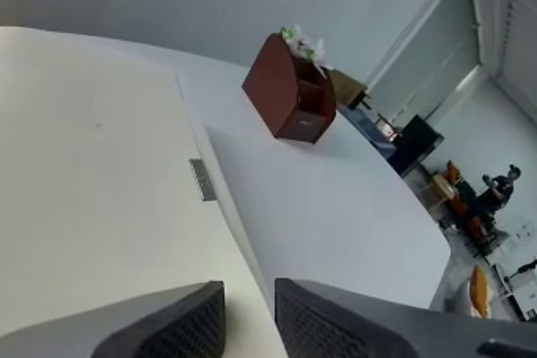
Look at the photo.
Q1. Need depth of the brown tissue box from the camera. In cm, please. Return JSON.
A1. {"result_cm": 33.7}

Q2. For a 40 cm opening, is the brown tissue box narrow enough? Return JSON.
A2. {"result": true}

